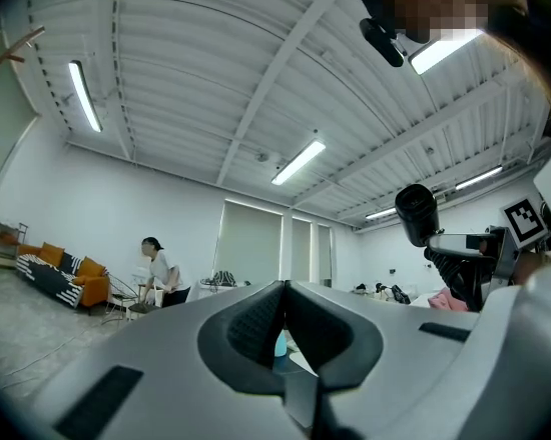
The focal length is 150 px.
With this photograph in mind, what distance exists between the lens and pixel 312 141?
6.401 feet

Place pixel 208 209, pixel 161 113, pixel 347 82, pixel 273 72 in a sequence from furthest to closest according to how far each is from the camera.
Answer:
pixel 208 209 → pixel 161 113 → pixel 347 82 → pixel 273 72

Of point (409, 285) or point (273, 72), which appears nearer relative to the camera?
point (273, 72)

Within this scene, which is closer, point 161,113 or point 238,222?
point 161,113

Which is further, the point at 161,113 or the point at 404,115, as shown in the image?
the point at 161,113

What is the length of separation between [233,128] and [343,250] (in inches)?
218.65

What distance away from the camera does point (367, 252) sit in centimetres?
582.2

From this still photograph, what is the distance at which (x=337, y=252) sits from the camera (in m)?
5.45

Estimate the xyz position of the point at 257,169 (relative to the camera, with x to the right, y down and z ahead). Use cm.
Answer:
(-41.1, -115.8, 334.6)

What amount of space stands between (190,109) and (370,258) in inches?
290.72

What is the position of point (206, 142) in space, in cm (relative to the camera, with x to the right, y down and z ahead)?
(-134.5, -147.9, 259.1)

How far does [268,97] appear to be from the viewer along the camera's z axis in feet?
5.62

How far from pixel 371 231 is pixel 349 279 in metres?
2.24

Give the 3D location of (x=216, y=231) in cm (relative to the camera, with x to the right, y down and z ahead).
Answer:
(-146.9, 29.8, 369.6)

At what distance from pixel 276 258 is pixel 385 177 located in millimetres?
3699

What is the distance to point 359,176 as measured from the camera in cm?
325.1

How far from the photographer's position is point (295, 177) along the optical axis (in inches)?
140.31

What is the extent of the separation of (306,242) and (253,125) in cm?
395.4

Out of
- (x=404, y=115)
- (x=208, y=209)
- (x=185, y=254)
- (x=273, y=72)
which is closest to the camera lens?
(x=273, y=72)

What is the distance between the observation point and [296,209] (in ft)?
16.56

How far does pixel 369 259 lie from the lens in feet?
18.71

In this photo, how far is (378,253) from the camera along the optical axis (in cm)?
540.3

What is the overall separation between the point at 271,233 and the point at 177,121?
11.763 ft
